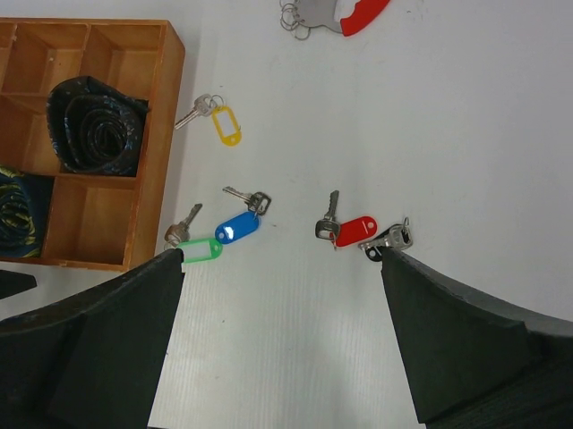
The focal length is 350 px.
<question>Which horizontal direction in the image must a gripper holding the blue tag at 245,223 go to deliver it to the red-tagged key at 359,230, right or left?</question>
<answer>right</answer>
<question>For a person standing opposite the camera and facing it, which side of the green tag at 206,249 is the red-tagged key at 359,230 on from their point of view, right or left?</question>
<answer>left</answer>
